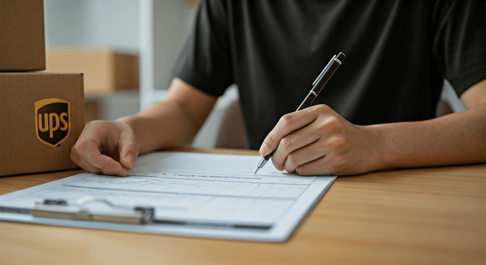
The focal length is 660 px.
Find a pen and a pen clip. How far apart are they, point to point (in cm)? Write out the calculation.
Pen: pixel (313, 92), depth ≈ 56.3 cm
Pen clip: pixel (324, 70), depth ≈ 57.1 cm
Difference across the image ≈ 2.2 cm
Depth difference = 57.1 − 56.3 = 0.8 cm
Straight-line distance = √(difference across the image² + depth difference²) = √(2.2² + 0.8²) = 2.3 cm
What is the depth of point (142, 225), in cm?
42.2
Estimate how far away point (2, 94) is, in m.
0.54
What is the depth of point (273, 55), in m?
0.84
